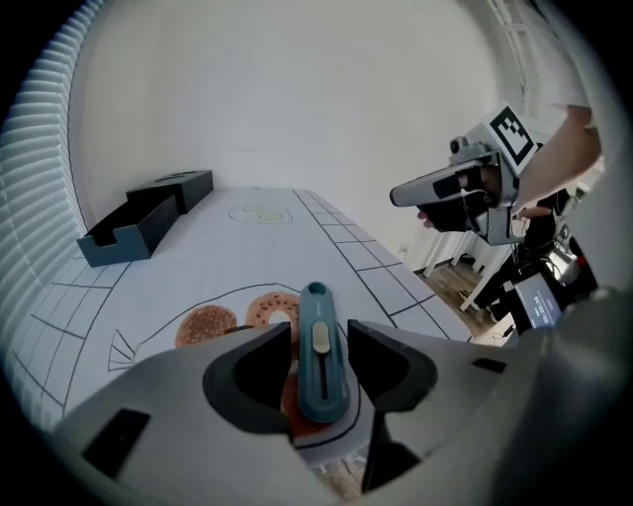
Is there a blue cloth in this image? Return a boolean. False
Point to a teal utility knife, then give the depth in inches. (321, 357), 3.3 inches
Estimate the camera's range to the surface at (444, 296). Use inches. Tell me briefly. Around 48.6 inches.
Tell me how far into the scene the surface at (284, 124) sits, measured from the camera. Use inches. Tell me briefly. Depth: 15.5 inches.
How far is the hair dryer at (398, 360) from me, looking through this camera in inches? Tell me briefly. This photo doesn't show any hair dryer.
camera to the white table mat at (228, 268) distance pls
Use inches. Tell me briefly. 5.9 inches or so.
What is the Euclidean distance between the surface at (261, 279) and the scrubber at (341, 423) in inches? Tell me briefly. I can't spot any scrubber.
